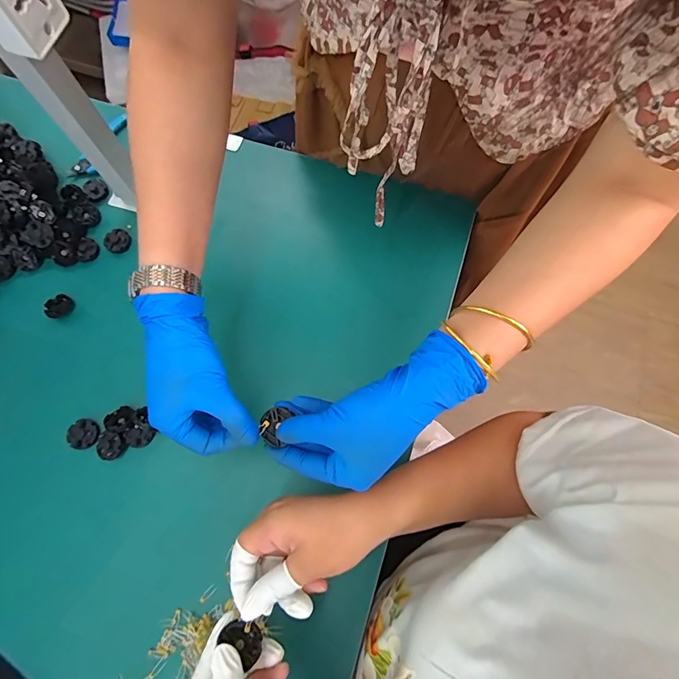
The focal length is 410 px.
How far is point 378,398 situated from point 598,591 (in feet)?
0.525

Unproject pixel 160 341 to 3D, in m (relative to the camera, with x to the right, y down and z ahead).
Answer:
(-0.136, 0.001, 0.308)

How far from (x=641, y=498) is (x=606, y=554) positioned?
37mm

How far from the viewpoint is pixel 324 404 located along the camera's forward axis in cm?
33.6

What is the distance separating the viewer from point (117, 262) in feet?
1.714

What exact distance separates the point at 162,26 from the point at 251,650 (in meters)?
0.453

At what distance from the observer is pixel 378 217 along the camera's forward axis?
1.372 feet

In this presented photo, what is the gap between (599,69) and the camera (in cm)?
32.5

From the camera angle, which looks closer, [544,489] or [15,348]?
[544,489]

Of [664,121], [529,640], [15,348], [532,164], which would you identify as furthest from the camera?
[15,348]

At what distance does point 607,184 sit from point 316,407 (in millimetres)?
267

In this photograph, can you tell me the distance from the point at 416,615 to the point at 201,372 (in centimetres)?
24.3

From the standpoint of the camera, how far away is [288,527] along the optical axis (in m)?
0.297

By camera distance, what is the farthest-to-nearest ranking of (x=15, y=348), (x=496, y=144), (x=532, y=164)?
(x=15, y=348) > (x=532, y=164) > (x=496, y=144)

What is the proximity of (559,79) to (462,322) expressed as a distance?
0.217 metres

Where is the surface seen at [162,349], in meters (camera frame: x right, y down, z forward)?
(-0.135, 0.008, 0.310)

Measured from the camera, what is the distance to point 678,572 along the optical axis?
0.198 meters

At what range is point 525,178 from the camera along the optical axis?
422mm

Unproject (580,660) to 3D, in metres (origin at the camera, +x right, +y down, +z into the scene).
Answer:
(0.124, 0.166, 0.209)

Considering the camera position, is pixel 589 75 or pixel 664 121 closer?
pixel 664 121

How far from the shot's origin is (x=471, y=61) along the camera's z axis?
12.35 inches

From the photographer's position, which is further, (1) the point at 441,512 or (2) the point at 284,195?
(2) the point at 284,195

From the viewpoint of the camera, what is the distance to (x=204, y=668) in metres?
0.286
